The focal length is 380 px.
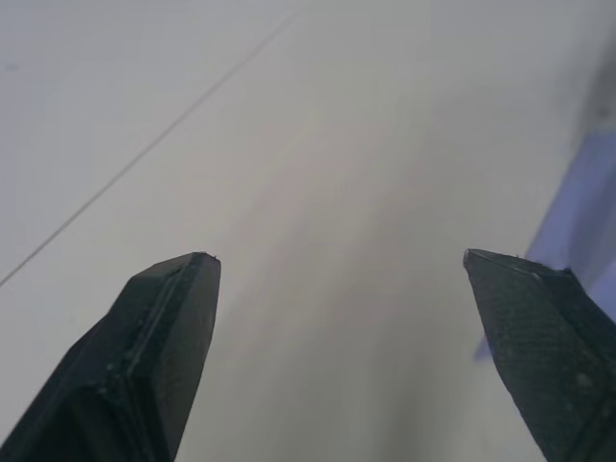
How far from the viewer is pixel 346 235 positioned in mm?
200

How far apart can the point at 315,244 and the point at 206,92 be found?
0.559ft

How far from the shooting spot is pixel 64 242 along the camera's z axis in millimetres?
230

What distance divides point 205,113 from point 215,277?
0.217 m

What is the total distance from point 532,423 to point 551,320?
23 mm

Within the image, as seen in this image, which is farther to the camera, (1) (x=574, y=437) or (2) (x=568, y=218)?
(2) (x=568, y=218)

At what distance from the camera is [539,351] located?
6.9cm

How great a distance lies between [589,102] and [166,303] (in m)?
0.268

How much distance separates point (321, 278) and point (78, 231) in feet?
0.521

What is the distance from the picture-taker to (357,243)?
19.5cm

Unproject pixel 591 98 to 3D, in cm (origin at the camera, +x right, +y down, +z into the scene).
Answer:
(17.2, -8.0, 22.7)

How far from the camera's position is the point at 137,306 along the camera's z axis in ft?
0.213

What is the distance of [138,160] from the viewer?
262 millimetres

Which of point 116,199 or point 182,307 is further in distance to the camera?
point 116,199

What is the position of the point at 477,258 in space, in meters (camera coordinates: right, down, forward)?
(0.042, 0.007, 0.094)

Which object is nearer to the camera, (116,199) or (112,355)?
(112,355)

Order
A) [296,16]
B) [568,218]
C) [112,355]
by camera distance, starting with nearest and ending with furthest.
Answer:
[112,355] → [568,218] → [296,16]

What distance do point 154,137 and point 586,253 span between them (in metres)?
0.272

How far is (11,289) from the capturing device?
0.217 meters

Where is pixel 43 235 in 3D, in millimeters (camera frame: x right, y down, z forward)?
(-167, 3, 237)

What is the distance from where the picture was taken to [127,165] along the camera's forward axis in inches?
10.28

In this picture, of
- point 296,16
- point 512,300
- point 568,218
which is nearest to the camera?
point 512,300

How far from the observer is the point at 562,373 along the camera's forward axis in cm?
6.3
